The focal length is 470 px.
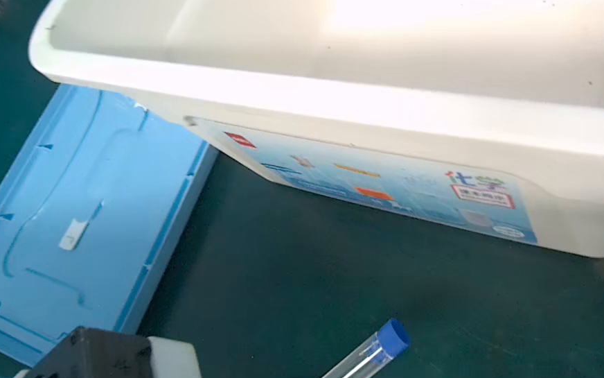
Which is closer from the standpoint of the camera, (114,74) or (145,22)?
(114,74)

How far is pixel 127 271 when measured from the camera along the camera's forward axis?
0.428 meters

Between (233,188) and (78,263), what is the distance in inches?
6.18

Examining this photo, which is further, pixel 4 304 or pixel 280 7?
pixel 4 304

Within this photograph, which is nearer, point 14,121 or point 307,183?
point 307,183

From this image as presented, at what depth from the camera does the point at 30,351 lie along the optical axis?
1.449ft

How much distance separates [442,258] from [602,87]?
150 millimetres

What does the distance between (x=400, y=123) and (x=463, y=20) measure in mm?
259

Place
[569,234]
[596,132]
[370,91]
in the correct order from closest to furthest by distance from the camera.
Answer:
[596,132] → [370,91] → [569,234]

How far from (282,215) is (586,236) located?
22.7 cm

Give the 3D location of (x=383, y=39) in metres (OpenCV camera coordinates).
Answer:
(0.071, -0.119, 0.390)

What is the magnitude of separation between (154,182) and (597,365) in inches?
14.95

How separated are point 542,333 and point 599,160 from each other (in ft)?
0.562

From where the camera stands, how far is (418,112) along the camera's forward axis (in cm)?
13.8

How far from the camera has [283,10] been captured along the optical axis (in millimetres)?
385

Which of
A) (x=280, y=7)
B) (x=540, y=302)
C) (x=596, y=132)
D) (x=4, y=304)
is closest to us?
(x=596, y=132)

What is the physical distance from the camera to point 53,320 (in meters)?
0.449

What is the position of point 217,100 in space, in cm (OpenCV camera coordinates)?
(-2.9, -3.2, 18.8)

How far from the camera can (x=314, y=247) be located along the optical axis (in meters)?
0.349

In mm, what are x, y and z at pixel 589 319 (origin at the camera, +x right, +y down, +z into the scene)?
(161, 68, 232)

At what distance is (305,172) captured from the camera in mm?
291

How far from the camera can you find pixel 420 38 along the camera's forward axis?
1.212ft

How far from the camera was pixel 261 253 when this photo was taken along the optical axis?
0.372m
